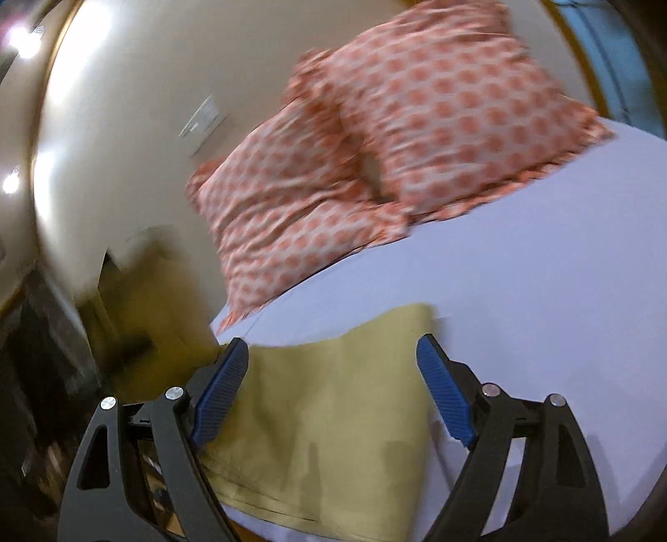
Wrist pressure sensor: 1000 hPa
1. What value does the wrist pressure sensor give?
1000 hPa
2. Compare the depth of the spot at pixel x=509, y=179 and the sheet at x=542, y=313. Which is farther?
the spot at pixel x=509, y=179
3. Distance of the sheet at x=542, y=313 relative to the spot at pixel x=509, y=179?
245 millimetres
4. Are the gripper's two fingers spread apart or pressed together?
The two fingers are spread apart.
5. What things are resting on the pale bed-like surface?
Two pillows and a khaki cloth item
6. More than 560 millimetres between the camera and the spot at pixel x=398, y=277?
no
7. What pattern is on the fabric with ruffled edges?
It has rows of coral-pink dots on a paler background.
